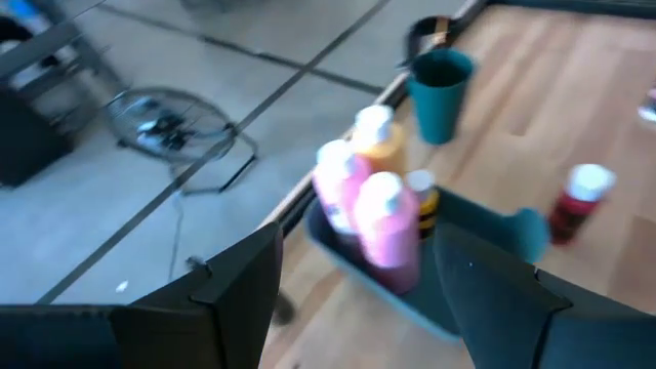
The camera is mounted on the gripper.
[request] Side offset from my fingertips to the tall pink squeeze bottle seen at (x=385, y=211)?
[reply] Best guess: 1.2 inches to the right.
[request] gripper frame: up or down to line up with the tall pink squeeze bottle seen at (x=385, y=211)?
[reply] The gripper should go down.
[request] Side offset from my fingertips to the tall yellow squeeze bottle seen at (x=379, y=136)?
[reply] Best guess: 1.3 inches to the right.
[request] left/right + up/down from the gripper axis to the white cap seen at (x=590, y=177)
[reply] Move 8.4 inches to the right and 1.3 inches down.
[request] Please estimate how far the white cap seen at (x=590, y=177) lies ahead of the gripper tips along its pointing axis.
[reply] About 6.8 inches, forward only.
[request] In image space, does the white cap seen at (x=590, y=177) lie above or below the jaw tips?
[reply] In the image, the white cap seen at (x=590, y=177) is above the jaw tips.
